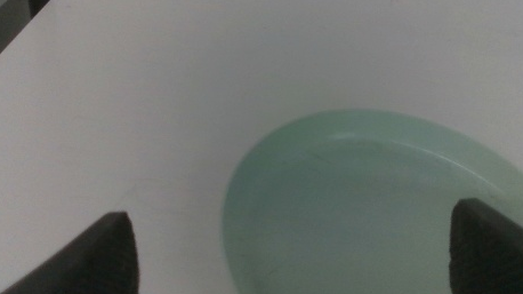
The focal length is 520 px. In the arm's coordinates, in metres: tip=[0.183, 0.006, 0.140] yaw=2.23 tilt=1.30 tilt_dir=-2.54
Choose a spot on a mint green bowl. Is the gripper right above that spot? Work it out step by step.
Mint green bowl: at (351, 183)
Going straight down, the gripper lands: below the picture
Error right in the picture ≈ 0.058 m
Error up in the picture ≈ 0.135 m
Picture right, in the arm's axes = (cos(yaw), sin(yaw)) = (cos(2.23), sin(2.23)) = (-0.612, 0.790)
Picture up, in the arm's axes = (-sin(yaw), cos(yaw)) = (-0.790, -0.612)
Move = error right × picture right + error up × picture up = 0.058 × (-0.612, 0.790) + 0.135 × (-0.790, -0.612) = (-0.142, -0.037) m
Goal = tip + move = (0.183, 0.006) + (-0.142, -0.037) = (0.041, -0.031) m
Distance to move = √((-0.142)² + (-0.037)²) = 0.147 m
Lined up (within 0.02 m)? 0.147 ≥ 0.02, so no
